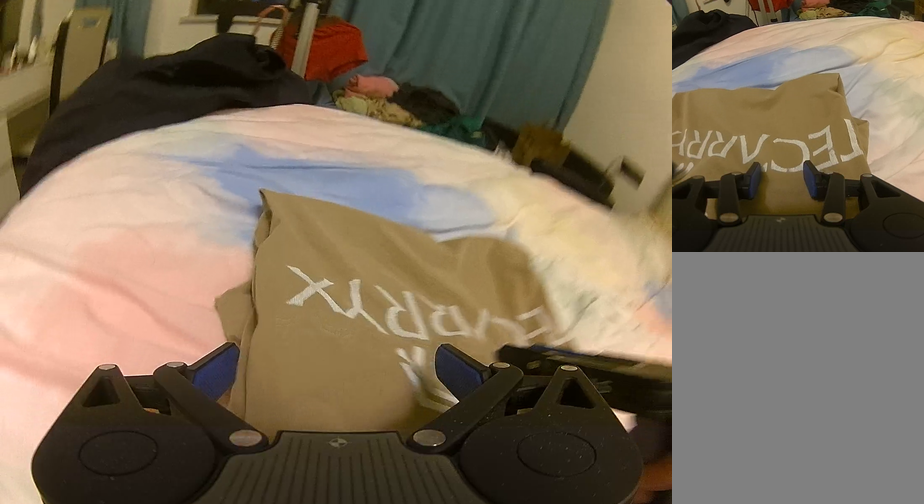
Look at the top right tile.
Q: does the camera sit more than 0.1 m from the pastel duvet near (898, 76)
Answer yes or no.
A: Yes
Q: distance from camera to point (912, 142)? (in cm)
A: 18.5
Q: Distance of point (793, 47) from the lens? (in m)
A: 0.398
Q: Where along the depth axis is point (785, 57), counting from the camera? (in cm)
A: 36.1
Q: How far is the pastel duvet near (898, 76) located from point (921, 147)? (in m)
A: 0.163
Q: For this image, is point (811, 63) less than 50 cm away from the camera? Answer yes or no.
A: Yes
